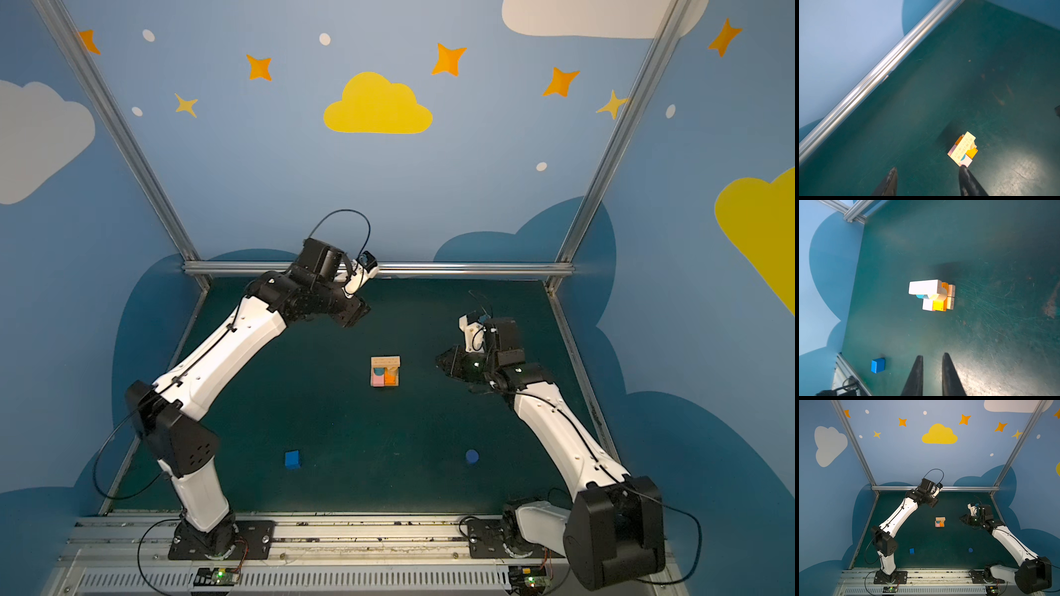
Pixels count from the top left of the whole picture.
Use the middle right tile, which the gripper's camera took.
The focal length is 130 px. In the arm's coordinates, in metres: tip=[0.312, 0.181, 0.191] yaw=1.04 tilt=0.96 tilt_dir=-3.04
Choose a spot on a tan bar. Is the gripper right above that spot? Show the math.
Tan bar: pixel (924, 286)
Spot straight below the gripper: (993, 339)
Gap right in the picture ≈ -0.096 m
Gap up in the picture ≈ 0.090 m
Picture right, in the arm's axes = (cos(yaw), sin(yaw)) = (cos(1.04), sin(1.04)) = (0.506, 0.862)
Picture up, in the arm's axes = (-sin(yaw), cos(yaw)) = (-0.862, 0.506)
Move = gap right × picture right + gap up × picture up = -0.096 × (0.506, 0.862) + 0.090 × (-0.862, 0.506) = (-0.126, -0.037) m
Goal = tip + move = (0.312, 0.181) + (-0.126, -0.037) = (0.186, 0.144) m
Length of the move = √((-0.126)² + (-0.037)²) = 0.131 m
Lined up (within 0.02 m)? 0.131 ≥ 0.02, so no
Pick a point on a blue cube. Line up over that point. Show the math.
Blue cube: pixel (877, 365)
Spot straight below the gripper: (993, 339)
Gap right in the picture ≈ -0.339 m
Gap up in the picture ≈ -0.091 m
Picture right, in the arm's axes = (cos(yaw), sin(yaw)) = (cos(1.04), sin(1.04)) = (0.506, 0.862)
Picture up, in the arm's axes = (-sin(yaw), cos(yaw)) = (-0.862, 0.506)
Move = gap right × picture right + gap up × picture up = -0.339 × (0.506, 0.862) + (-0.091) × (-0.862, 0.506) = (-0.093, -0.338) m
Goal = tip + move = (0.312, 0.181) + (-0.093, -0.338) = (0.219, -0.157) m
Length of the move = √((-0.093)² + (-0.338)²) = 0.351 m
Lined up already (within 0.02 m)? 0.351 ≥ 0.02, so no
